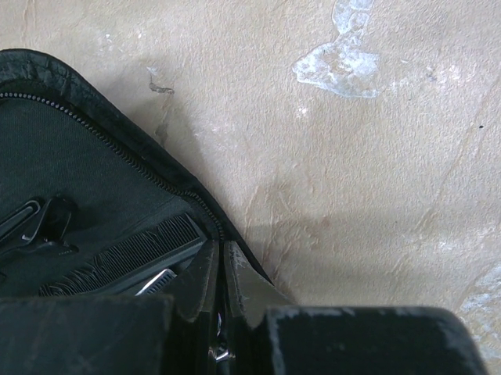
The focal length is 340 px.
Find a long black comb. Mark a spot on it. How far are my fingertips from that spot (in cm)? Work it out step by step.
Where the fingertips would meet: pixel (222, 252), depth ≈ 14.8 cm
Long black comb: pixel (155, 249), depth ≈ 15.9 cm
Ahead = object depth - fingertip depth = 15.9 - 14.8 = 1.1 cm
Right of the fingertips ≈ -3.2 cm
Down from the fingertips ≈ 0.1 cm
Total distance = √(ahead² + right² + down²) = √(1.1² + (-3.2)² + 0.1²) = 3.4 cm
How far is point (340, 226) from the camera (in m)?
0.142
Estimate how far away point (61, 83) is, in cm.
12.8
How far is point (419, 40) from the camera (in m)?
0.120
